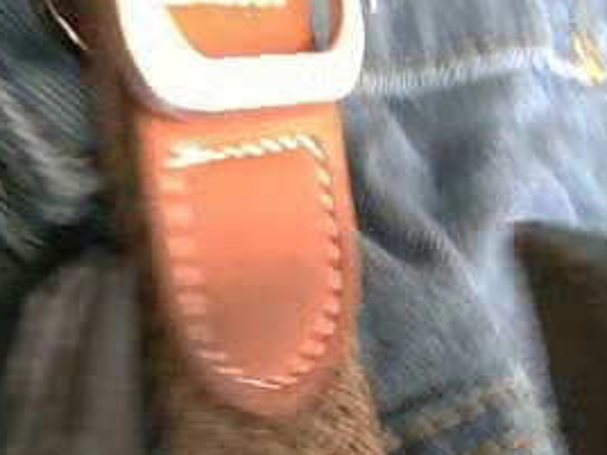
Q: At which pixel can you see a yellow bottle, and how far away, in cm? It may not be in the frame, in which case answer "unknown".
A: unknown
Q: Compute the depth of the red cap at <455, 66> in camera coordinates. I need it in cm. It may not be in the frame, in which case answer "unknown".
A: unknown
